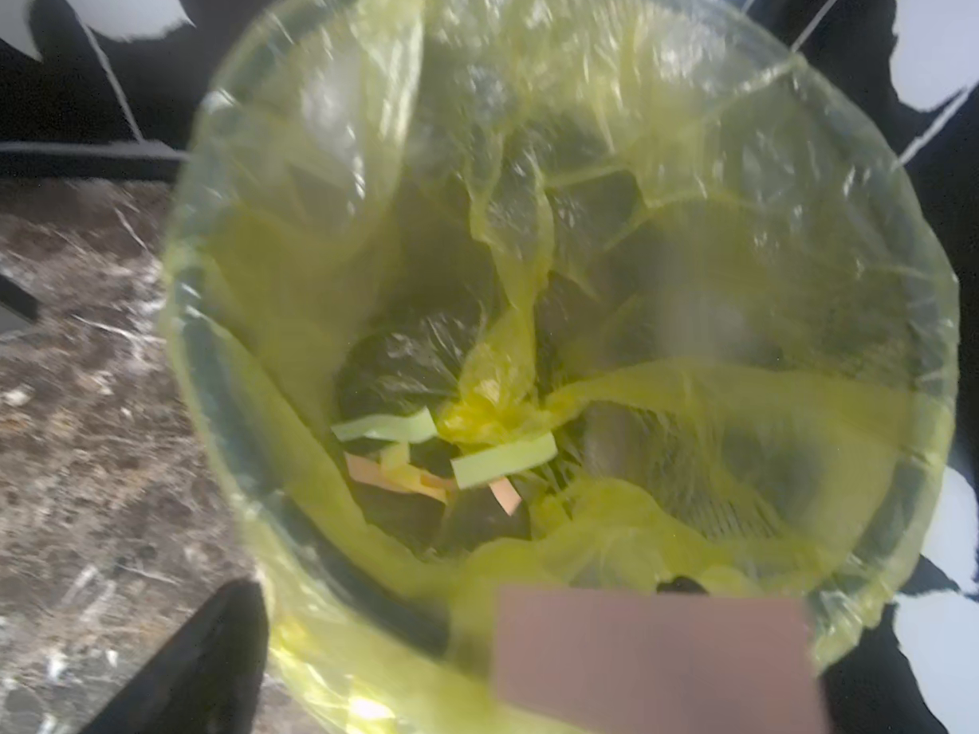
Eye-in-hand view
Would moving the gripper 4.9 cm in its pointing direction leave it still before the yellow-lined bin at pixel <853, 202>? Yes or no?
yes

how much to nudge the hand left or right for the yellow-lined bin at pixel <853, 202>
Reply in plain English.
Looks like 13.9 cm right.

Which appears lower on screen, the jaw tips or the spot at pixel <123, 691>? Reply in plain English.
In the 2D image, the spot at pixel <123, 691> appears lower than the jaw tips.

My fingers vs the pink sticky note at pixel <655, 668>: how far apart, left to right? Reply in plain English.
Approximately 2.8 cm right.

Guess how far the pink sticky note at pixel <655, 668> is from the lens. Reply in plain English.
Around 7.4 cm.

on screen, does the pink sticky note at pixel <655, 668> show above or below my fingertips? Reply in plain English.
The pink sticky note at pixel <655, 668> appears below the fingertips in the photo.

